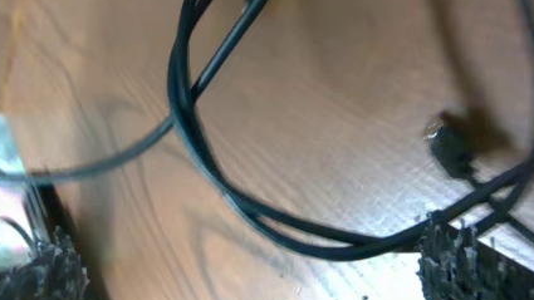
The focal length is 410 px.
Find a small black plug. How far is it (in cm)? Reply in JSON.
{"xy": [452, 155], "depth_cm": 16.9}
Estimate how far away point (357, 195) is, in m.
0.206
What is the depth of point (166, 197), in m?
0.342
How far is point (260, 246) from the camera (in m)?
0.254
